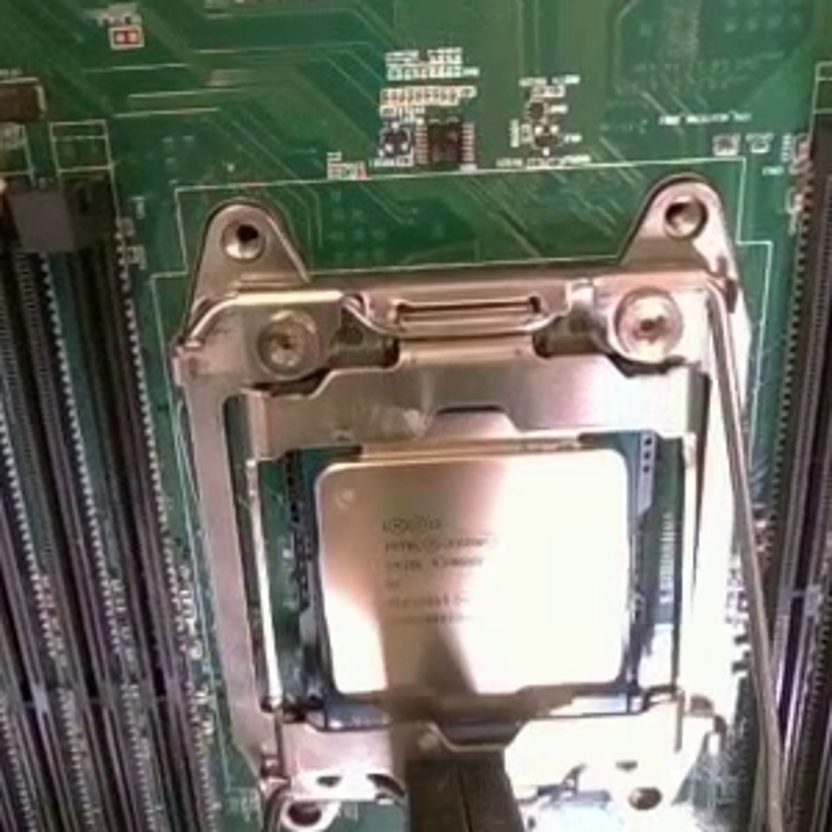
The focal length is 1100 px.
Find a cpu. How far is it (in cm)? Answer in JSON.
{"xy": [475, 567], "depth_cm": 15.3}
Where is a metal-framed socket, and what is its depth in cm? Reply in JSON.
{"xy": [456, 339], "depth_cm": 14.2}
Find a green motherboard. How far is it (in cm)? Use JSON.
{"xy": [594, 20], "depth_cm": 12.9}
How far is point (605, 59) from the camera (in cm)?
13.1
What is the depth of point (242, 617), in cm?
16.3
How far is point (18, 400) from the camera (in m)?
0.15
